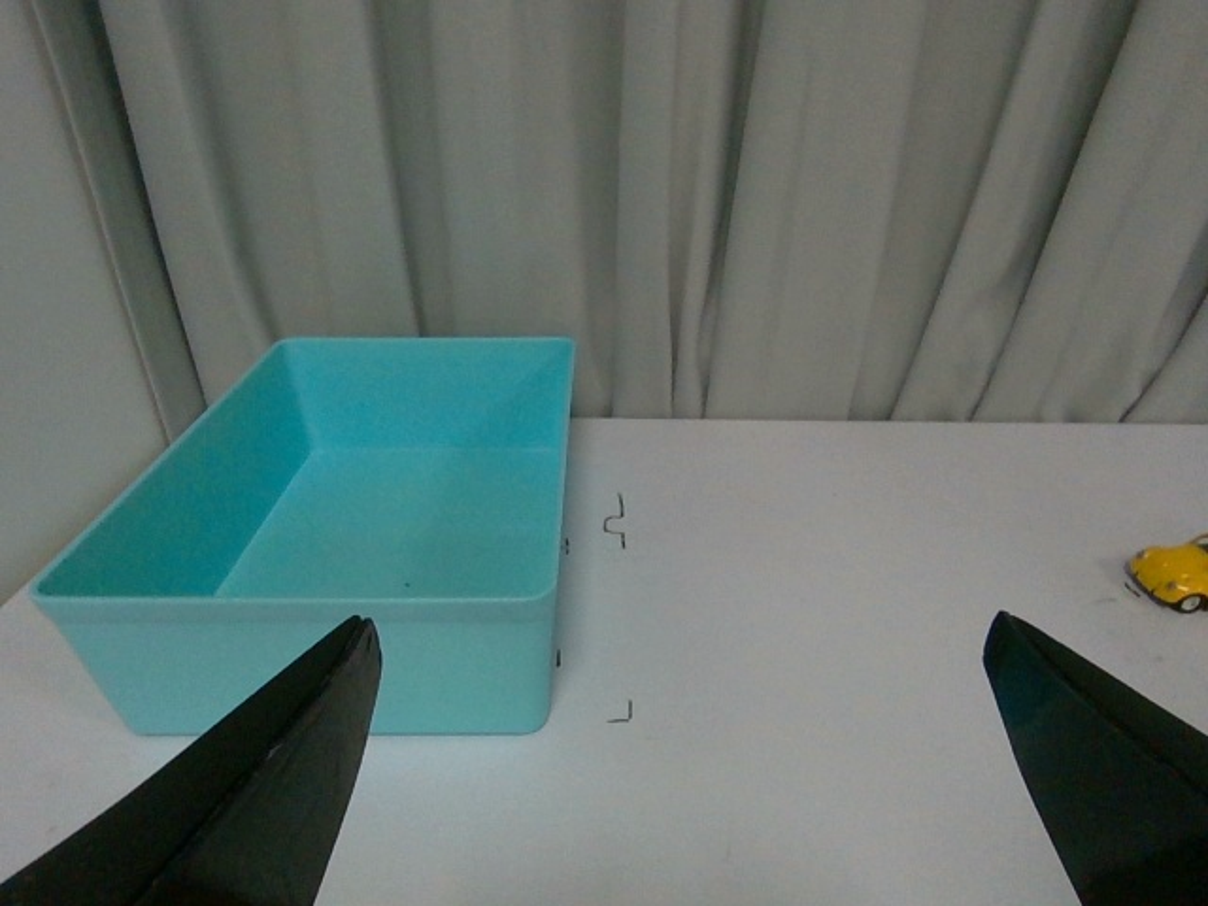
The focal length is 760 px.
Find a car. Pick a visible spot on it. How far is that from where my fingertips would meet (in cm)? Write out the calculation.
Where the fingertips would meet: at (669, 622), depth ≈ 10.2 cm
Car: at (1174, 572), depth ≈ 47.0 cm
Ahead = object depth - fingertip depth = 47.0 - 10.2 = 36.8 cm
Right of the fingertips ≈ 35.1 cm
Down from the fingertips ≈ 4.7 cm
Straight-line distance = √(ahead² + right² + down²) = √(36.8² + 35.1² + 4.7²) = 51.1 cm
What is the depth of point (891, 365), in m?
0.64
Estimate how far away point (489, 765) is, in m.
0.38
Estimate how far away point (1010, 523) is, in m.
0.57
